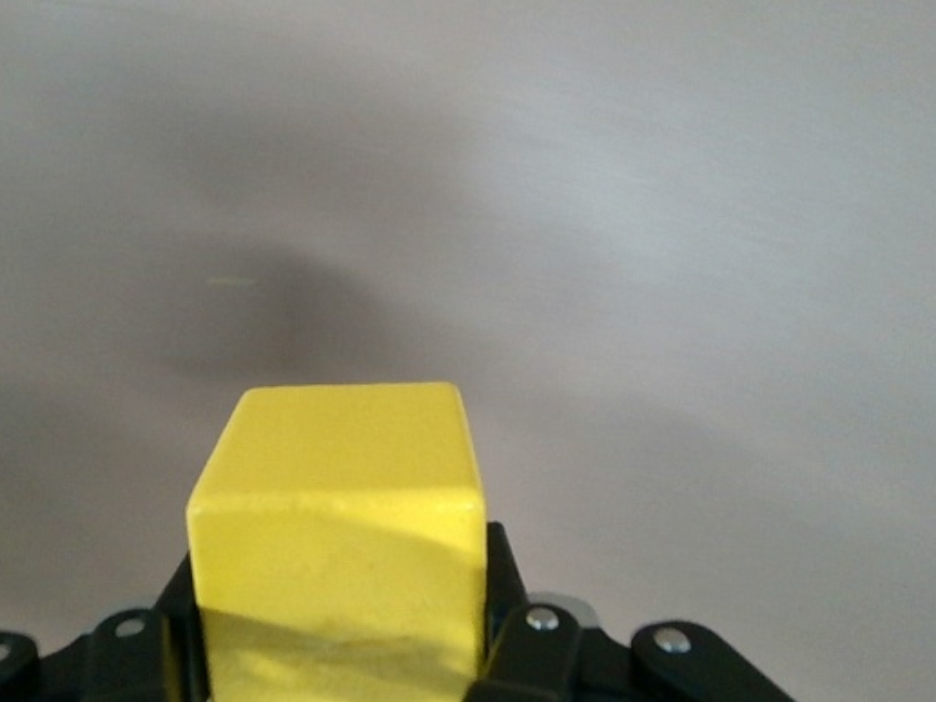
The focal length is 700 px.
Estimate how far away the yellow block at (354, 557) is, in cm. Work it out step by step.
Real size ~ 4.8 cm
Edges: (194, 562), (486, 554)
Size in pixels = sqrt((486 - 194)**2 + (562 - 554)**2) = 292 px
Depth = focal length * real size / size in pixels = 700 * 4.8 / 292 = 11.5 cm
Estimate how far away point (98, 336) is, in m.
0.286
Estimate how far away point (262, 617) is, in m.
0.117
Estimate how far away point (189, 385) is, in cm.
28.7
